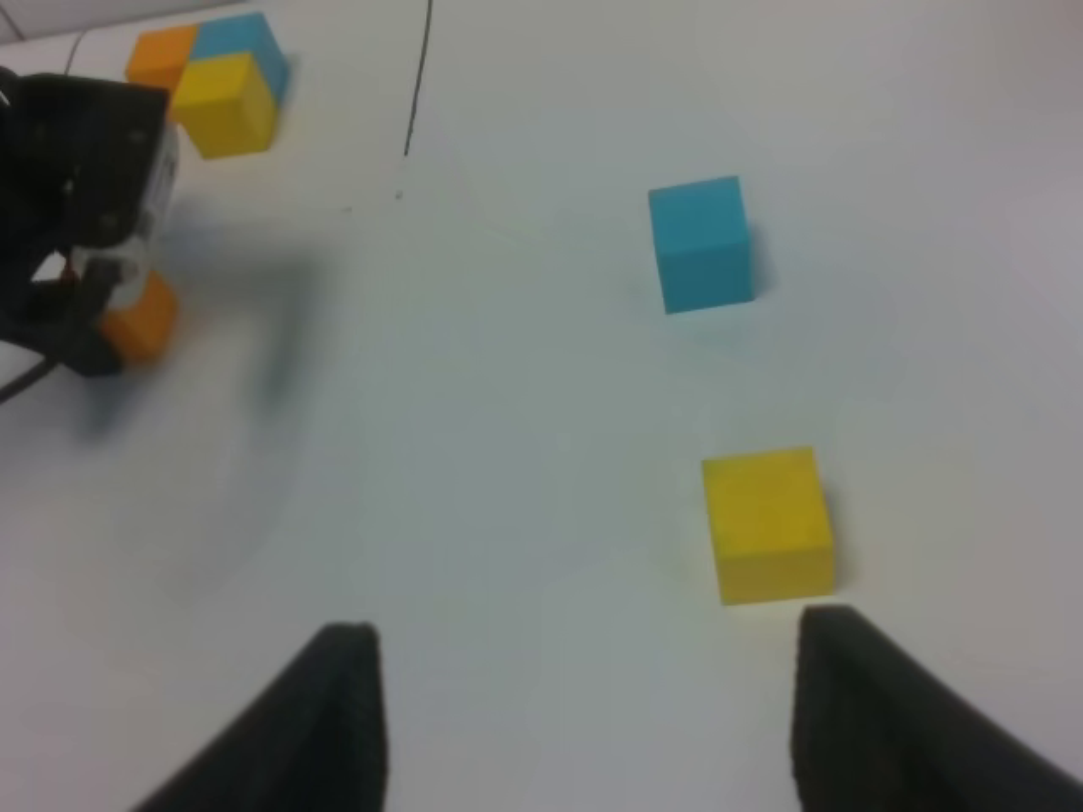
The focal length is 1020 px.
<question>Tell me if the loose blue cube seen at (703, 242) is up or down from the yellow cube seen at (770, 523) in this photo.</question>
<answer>up</answer>
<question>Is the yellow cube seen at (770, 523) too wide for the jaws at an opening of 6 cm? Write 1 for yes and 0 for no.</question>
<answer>0</answer>
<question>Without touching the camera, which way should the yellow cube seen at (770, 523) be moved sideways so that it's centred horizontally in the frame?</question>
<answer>left</answer>
